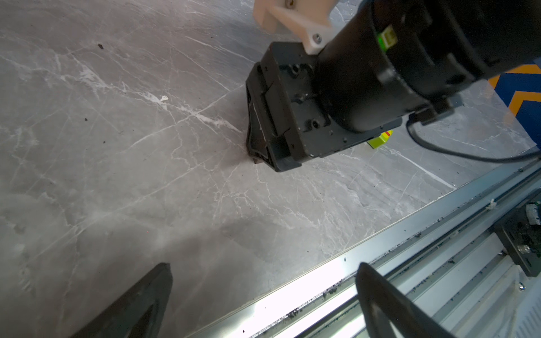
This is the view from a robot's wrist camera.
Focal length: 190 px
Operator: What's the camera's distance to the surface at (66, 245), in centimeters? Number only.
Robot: 13.7
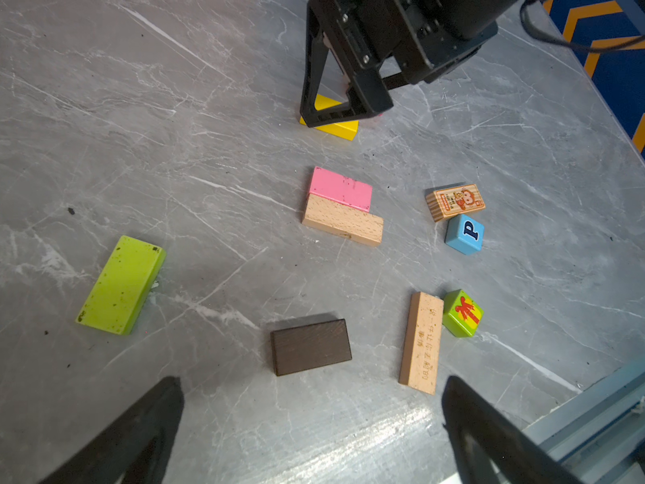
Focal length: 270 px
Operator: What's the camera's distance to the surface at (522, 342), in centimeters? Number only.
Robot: 28.2
